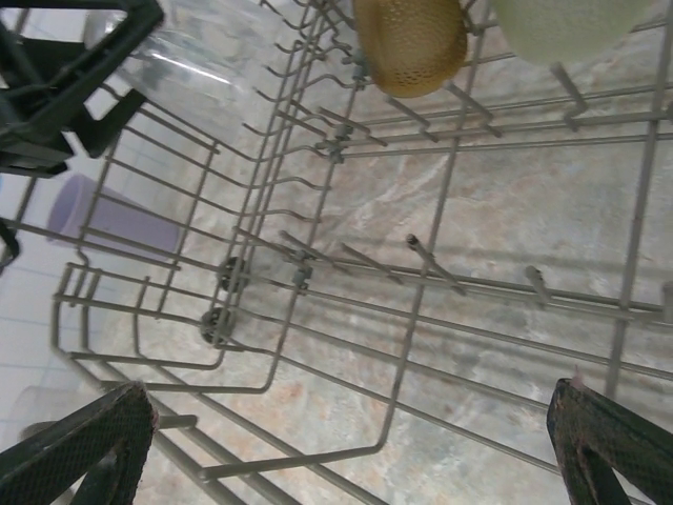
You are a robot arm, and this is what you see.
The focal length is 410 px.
- Depth estimate for the point at [161, 51], please. Answer in mm.
- 190mm
- Depth estimate for the point at [339, 288], please. Answer in mm.
- 348mm
- Depth estimate for the point at [284, 378], please. Answer in mm.
- 355mm
